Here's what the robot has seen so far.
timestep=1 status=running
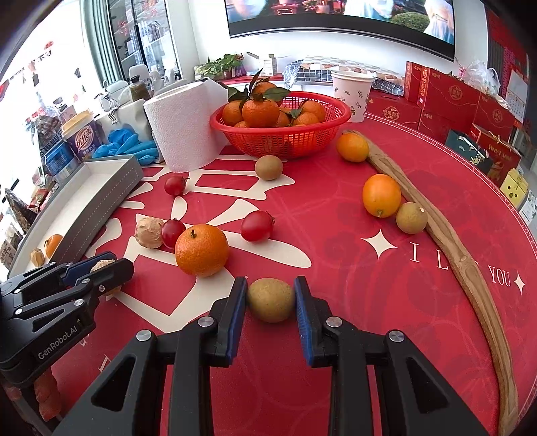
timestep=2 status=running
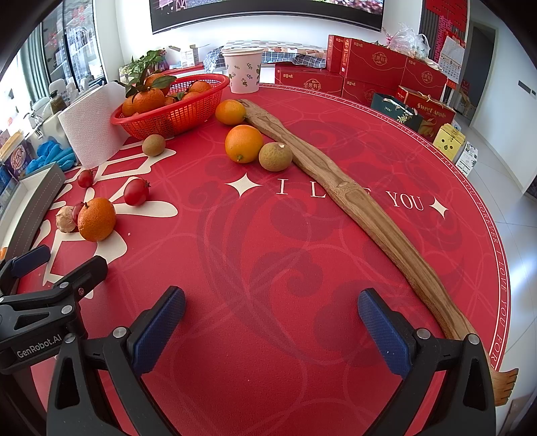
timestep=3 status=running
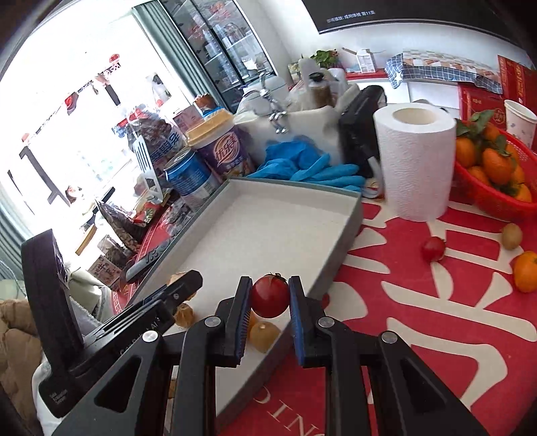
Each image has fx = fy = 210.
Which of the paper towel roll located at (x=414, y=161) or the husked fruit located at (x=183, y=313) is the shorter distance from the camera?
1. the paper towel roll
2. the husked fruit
1
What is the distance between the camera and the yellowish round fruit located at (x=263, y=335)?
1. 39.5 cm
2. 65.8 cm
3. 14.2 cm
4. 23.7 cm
3
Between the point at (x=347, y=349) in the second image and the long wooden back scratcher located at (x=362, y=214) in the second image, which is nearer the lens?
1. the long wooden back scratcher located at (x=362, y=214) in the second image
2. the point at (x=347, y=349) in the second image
2
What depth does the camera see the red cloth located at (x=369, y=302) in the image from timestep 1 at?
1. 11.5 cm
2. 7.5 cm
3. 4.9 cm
1
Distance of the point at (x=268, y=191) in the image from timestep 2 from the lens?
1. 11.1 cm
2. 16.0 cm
2
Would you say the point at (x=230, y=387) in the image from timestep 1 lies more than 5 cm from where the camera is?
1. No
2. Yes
2
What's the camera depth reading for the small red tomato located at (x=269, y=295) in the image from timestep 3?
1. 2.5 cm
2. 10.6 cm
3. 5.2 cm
2
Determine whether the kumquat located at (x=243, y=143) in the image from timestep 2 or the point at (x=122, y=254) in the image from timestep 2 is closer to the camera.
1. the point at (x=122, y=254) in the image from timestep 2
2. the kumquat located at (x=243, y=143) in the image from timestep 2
1
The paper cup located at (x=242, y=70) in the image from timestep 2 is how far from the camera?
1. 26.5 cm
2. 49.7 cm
1
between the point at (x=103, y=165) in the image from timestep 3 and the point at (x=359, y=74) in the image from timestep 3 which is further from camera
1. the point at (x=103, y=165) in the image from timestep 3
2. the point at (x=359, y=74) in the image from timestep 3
1
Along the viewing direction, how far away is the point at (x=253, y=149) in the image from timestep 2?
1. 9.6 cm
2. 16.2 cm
2
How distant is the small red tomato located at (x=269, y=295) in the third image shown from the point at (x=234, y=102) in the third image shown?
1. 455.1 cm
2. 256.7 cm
2
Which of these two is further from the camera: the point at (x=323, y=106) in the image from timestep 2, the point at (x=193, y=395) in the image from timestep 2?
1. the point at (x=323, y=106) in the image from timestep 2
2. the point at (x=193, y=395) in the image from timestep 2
1
